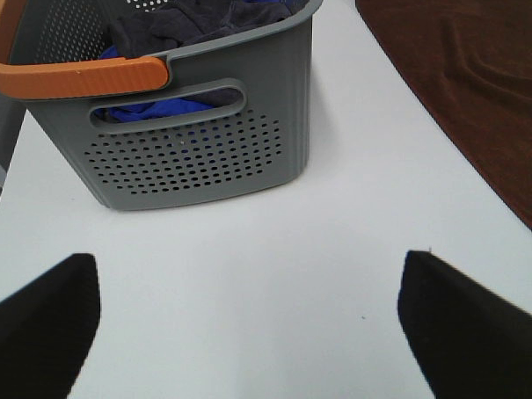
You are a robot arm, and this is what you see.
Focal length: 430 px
The left/right gap between the gripper fingers and the orange handle at column 65, row 73 measures 12.0 cm to the left.
The lateral correction needed for the dark grey cloth at column 199, row 21 is to the left.
In the left-right direction, the bright blue cloth at column 154, row 111 is displaced from the claw by 8.0 cm to the left.
Along the tool axis, the orange handle at column 65, row 73 sits beyond the tool tip by 19.6 cm.
To face the orange handle at column 65, row 73 head-on, the arm should shift in its camera frame up.
The approach-axis offset between the TCP and the bright blue cloth at column 154, row 111 is 27.6 cm.
Projected onto the approach axis, the distance from the fingertips to the dark grey cloth at column 199, row 21 comes to 43.7 cm.
